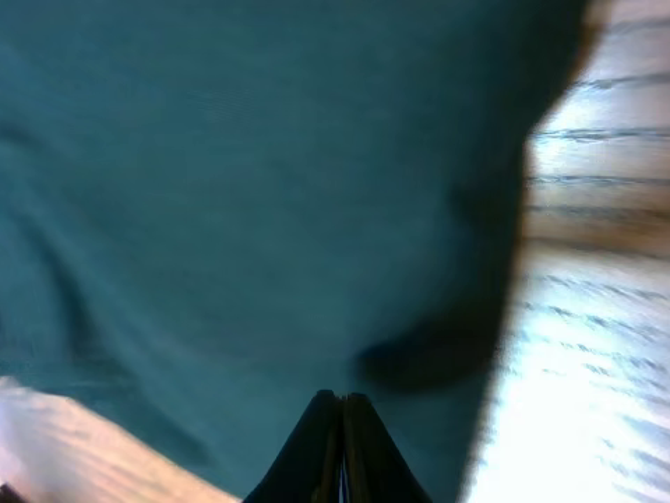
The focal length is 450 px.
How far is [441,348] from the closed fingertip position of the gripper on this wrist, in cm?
4.7

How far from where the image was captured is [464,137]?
10.4 cm

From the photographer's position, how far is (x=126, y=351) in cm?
22.7

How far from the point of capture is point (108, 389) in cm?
25.8

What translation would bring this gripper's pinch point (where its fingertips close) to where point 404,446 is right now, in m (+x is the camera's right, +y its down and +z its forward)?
(0.022, 0.030, 0.056)

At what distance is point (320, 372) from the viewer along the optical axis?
0.519 feet

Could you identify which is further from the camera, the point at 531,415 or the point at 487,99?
the point at 531,415

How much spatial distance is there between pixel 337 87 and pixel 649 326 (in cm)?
9.1

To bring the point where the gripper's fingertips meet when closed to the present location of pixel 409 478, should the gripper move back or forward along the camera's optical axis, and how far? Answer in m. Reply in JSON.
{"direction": "back", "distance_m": 0.035}

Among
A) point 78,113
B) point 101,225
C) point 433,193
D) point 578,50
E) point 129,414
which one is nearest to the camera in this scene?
point 578,50

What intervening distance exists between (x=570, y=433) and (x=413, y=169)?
0.263 ft

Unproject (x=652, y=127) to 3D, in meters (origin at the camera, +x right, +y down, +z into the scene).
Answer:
(0.062, -0.024, 0.086)

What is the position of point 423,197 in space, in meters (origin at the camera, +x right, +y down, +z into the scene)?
(0.022, -0.014, 0.114)

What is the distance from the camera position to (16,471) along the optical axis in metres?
0.456

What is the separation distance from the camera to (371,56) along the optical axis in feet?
0.347

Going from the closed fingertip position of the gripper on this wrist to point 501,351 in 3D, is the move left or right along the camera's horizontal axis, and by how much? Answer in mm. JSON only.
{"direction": "right", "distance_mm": 44}

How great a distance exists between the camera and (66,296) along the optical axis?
23.6cm

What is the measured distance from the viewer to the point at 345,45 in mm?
108

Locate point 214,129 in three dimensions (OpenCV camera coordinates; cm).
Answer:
(-3.7, -3.8, 14.0)

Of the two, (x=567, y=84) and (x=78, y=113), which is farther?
(x=78, y=113)

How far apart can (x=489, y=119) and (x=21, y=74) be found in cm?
18.4

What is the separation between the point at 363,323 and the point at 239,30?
90 millimetres

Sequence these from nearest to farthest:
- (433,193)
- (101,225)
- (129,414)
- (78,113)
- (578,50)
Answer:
1. (578,50)
2. (433,193)
3. (78,113)
4. (101,225)
5. (129,414)

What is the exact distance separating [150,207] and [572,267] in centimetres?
14.4

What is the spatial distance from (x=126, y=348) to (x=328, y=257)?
0.143m

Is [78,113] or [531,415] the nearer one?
[531,415]

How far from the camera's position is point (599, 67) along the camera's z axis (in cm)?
8.7
